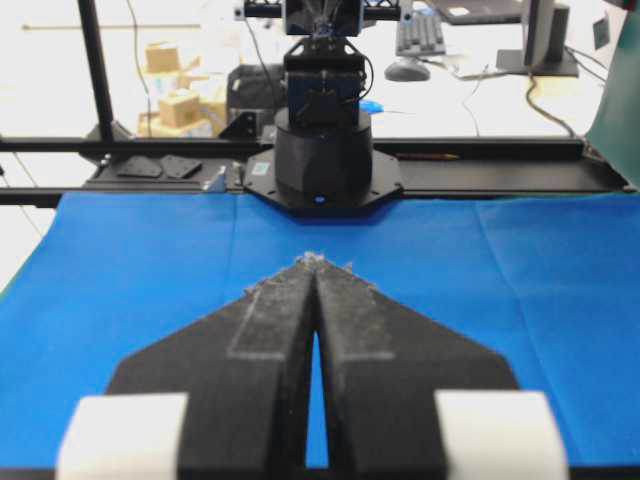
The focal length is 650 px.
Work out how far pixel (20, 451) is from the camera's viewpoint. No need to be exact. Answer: Estimated at 47 cm.
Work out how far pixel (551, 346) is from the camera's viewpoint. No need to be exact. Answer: Estimated at 57 cm.
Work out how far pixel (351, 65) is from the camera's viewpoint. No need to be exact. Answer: Estimated at 73 cm.
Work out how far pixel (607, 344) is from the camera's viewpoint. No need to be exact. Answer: Estimated at 58 cm.
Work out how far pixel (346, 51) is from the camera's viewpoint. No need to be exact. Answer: Estimated at 73 cm.
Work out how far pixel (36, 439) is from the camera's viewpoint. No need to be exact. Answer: Estimated at 48 cm.
